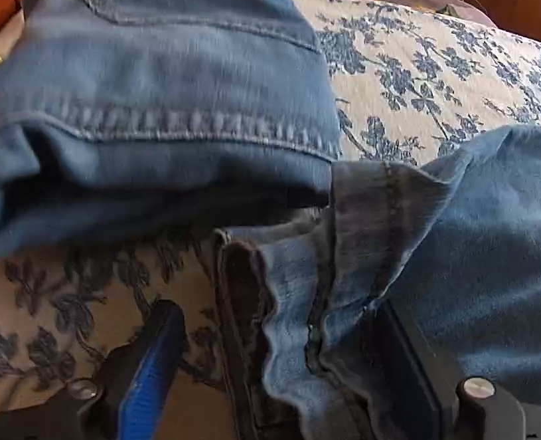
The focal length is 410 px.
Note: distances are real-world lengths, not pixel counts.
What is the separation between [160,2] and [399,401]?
0.213 m

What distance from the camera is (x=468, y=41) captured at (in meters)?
0.335

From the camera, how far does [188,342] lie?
0.439 ft

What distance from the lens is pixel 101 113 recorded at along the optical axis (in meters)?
0.112

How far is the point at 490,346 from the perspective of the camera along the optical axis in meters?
0.112

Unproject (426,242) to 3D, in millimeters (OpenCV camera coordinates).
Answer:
(50, 8, 124)

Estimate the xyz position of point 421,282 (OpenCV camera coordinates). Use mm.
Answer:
(47, 20, 120)

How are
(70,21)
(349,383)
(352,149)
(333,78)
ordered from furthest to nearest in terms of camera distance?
(333,78)
(352,149)
(70,21)
(349,383)

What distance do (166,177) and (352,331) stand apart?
2.83 inches

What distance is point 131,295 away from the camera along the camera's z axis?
0.461 feet

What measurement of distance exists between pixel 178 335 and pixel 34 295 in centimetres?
6.5

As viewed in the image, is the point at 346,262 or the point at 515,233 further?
the point at 515,233

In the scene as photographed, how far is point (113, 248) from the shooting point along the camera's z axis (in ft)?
0.494

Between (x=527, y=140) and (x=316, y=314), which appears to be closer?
(x=316, y=314)

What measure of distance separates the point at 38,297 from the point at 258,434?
0.091 meters

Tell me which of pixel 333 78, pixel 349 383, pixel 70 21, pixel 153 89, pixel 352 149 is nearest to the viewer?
pixel 349 383

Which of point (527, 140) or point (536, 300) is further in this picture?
point (527, 140)

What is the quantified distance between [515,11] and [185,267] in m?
2.101

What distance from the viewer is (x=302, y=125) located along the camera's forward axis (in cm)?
14.8

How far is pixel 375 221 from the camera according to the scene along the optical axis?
0.356 ft

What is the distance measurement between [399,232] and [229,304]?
0.200 ft

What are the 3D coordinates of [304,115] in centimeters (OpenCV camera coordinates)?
(1.3, -3.9, 15.0)

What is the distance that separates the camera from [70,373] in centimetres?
11.9
